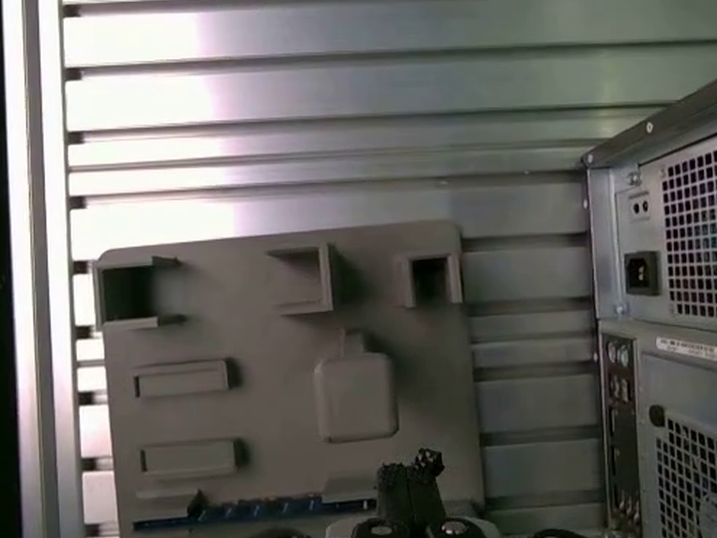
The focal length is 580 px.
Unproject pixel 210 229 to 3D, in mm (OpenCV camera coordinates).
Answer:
(-90, -24, 351)

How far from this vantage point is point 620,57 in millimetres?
355

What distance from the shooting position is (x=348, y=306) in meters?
0.34

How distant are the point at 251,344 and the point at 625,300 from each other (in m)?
0.22

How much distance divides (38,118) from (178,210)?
0.10 metres

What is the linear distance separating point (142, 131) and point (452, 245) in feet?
0.66

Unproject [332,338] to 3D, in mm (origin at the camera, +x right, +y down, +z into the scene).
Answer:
(-15, 41, 342)

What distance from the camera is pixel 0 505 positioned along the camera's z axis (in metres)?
1.15

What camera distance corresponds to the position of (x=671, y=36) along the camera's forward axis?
1.165 feet

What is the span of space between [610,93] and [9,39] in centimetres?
37.4

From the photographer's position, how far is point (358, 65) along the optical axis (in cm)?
35.3

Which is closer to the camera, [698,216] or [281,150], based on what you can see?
[698,216]

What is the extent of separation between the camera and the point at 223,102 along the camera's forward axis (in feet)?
1.16

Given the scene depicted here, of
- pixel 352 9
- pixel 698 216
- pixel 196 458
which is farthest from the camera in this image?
pixel 352 9

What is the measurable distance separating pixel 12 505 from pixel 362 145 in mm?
1186

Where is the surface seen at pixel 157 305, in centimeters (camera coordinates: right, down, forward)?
(-11.9, 2.1, 34.3)

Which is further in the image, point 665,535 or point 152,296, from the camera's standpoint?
point 152,296

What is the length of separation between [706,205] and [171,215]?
0.29 meters

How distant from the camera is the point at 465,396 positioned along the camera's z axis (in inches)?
13.55

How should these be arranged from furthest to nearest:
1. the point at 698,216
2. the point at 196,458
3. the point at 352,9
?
the point at 352,9 → the point at 196,458 → the point at 698,216

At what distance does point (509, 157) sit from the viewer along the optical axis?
1.157ft

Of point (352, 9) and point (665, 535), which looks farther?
point (352, 9)

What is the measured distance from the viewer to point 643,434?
290 mm
